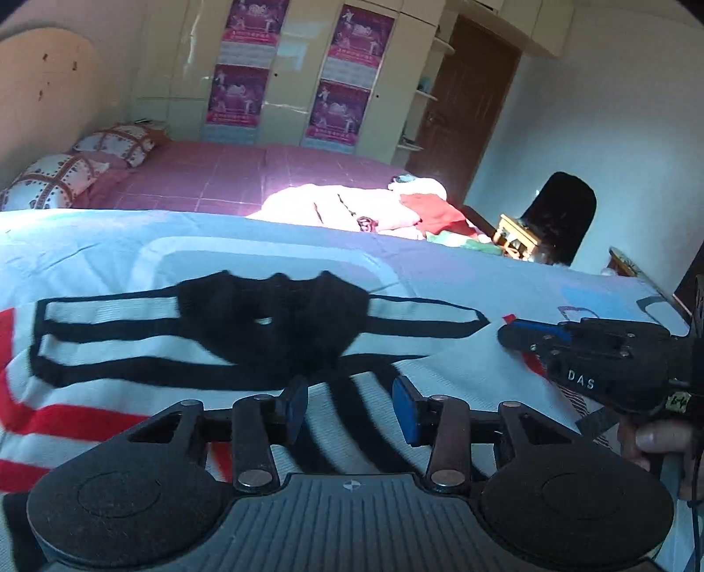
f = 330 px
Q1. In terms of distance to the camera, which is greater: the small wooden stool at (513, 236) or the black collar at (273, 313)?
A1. small wooden stool

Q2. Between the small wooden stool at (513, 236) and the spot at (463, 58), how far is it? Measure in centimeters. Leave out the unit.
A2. 180.8

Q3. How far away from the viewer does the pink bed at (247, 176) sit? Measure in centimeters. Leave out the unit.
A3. 127.3

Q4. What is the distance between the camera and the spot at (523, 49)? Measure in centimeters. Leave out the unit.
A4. 223.2

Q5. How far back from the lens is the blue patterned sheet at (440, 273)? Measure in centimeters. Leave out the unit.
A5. 36.4

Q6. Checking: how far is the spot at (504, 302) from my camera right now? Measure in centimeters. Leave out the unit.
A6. 35.8

